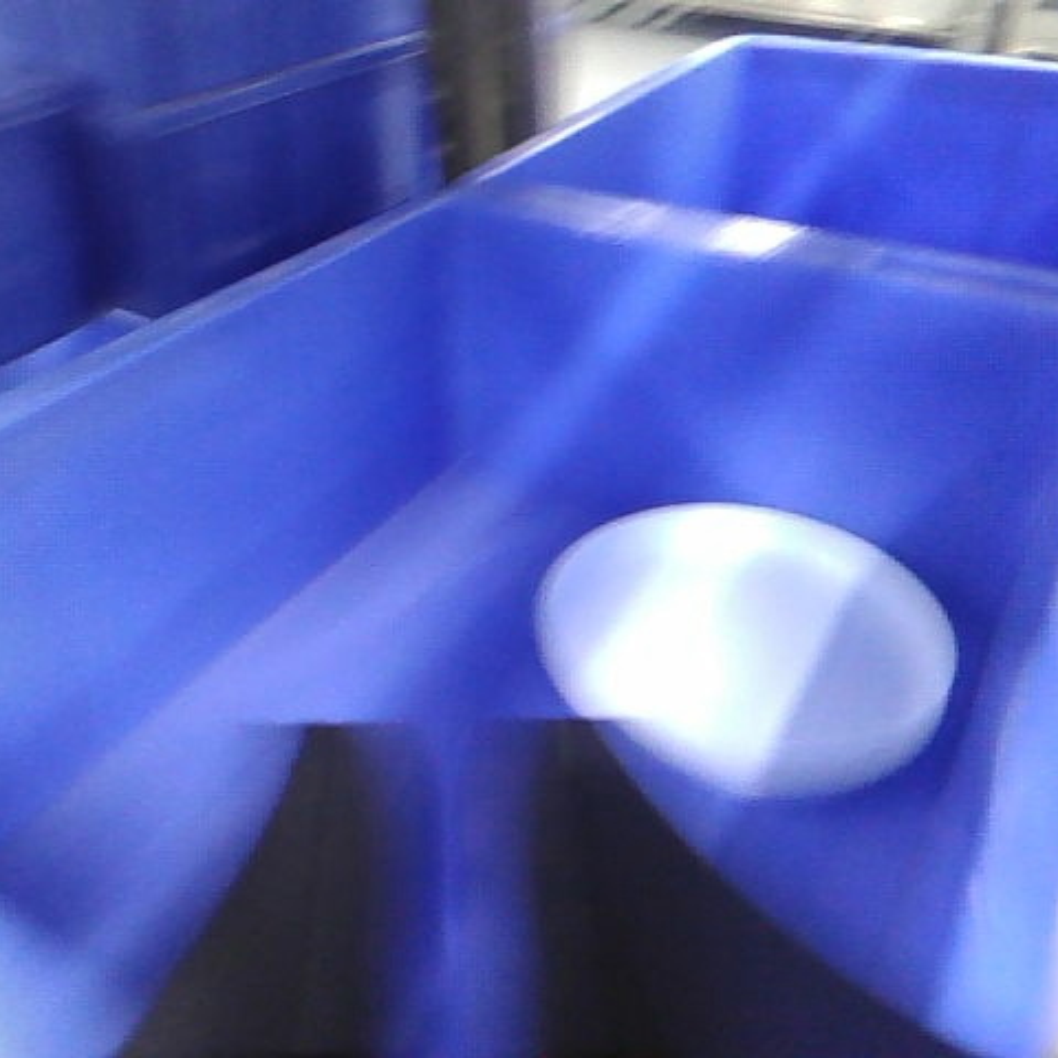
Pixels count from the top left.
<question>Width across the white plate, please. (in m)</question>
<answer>0.173 metres</answer>
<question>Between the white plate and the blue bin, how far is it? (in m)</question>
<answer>0.258 metres</answer>
